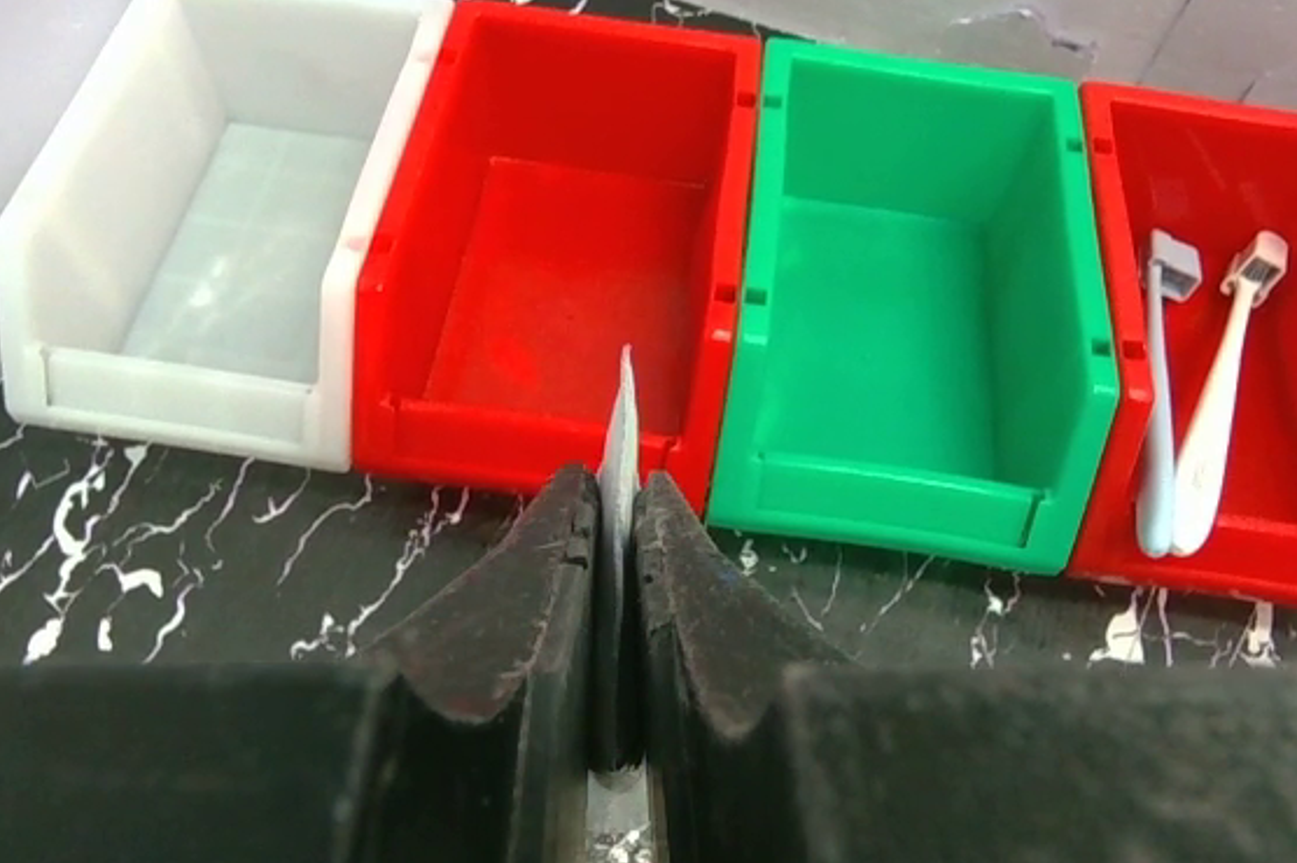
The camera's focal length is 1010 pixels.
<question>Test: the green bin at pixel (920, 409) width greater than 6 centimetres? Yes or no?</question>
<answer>yes</answer>
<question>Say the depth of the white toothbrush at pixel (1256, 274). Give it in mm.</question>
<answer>409</answer>
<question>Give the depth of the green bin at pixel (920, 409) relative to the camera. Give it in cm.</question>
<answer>39.1</answer>
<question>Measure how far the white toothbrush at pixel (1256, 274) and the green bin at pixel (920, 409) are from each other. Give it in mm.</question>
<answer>155</answer>
